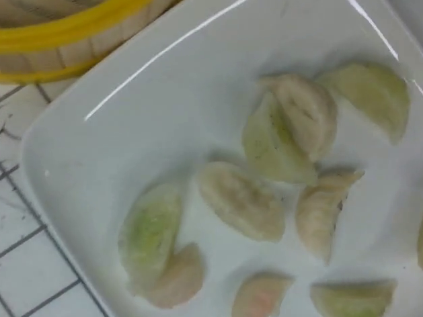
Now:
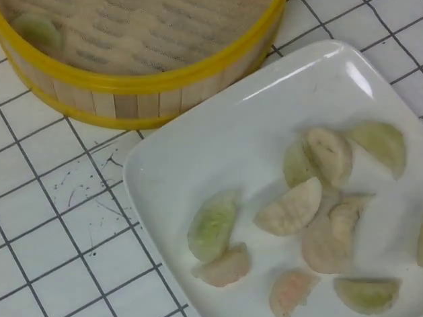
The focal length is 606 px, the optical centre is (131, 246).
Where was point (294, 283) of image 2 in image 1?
[261, 299]
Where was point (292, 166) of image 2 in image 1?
[255, 140]
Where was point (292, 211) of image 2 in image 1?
[255, 198]
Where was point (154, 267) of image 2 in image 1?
[79, 280]
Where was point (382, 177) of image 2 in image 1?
[377, 139]
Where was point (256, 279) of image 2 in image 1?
[210, 291]
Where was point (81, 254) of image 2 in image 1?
out of view
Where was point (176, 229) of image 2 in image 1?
[102, 229]
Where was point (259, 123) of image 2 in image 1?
[211, 66]
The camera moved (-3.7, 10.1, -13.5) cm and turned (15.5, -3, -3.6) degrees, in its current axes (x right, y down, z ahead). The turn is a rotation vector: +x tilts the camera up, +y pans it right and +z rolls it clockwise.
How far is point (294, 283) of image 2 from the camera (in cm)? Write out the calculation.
In image 1: (261, 299)
Lens distortion: small
With the camera's turn undone = (261, 299) rotated by (-15.5, 3, 3.6) degrees = (295, 484)
Disparity in y = 484 - 283 = 201 px
Pixels from centre = 484 - 246 = 238 px
Depth = (focal length × move down - pixels from centre × move ahead) / disparity = (606 × 10.1 - 238 × (-13.5)) / 201 = (6120.6 - (-3213)) / 201 = 9333.6 / 201 = 46.4 cm
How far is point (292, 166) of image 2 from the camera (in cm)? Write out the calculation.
In image 1: (255, 140)
Lens distortion: small
With the camera's turn undone = (255, 140) rotated by (-15.5, 3, 3.6) degrees = (289, 314)
Disparity in y = 314 - 166 = 148 px
Pixels from centre = 314 - 246 = 68 px
Depth = (focal length × move down - pixels from centre × move ahead) / disparity = (606 × 10.1 - 68 × (-13.5)) / 148 = (6120.6 - (-918)) / 148 = 7038.6 / 148 = 47.6 cm
